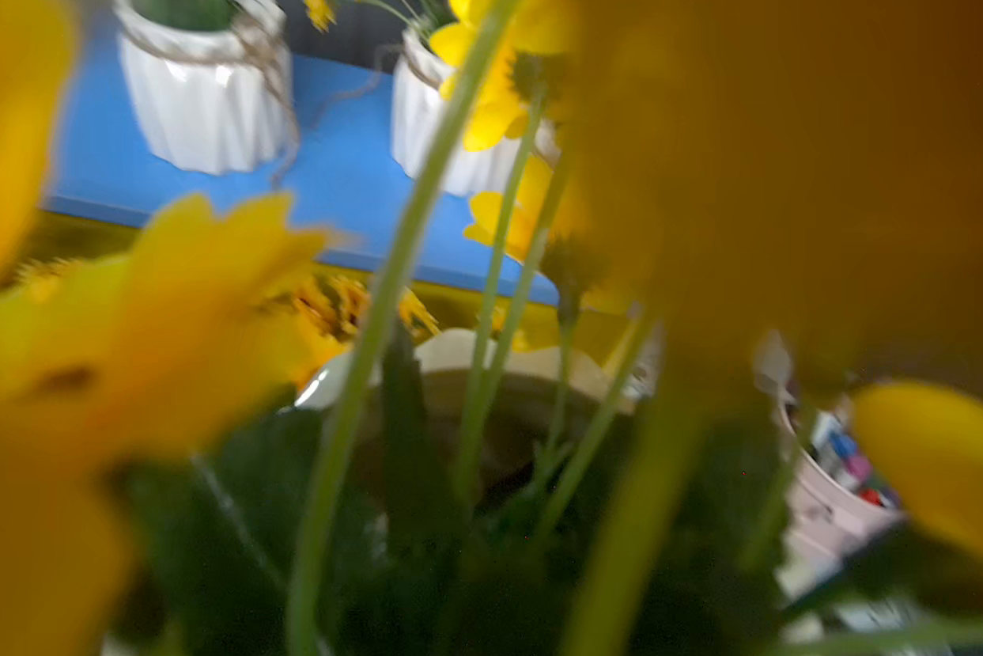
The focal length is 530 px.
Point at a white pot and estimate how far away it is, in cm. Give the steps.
Position in the image: (210, 82)
Edge pixels: (127, 83), (291, 67)
Span in the image = √((291 - 127)² + (83 - 67)²) = 165 px
True span ≈ 9.4 cm
Depth = focal length · true span / span in the image = 530 · 9.4 / 165 = 30.2 cm
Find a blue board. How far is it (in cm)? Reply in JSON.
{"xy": [110, 184], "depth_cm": 31.4}
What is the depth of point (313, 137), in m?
0.385
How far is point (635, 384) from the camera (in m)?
0.079
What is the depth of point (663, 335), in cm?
7.4
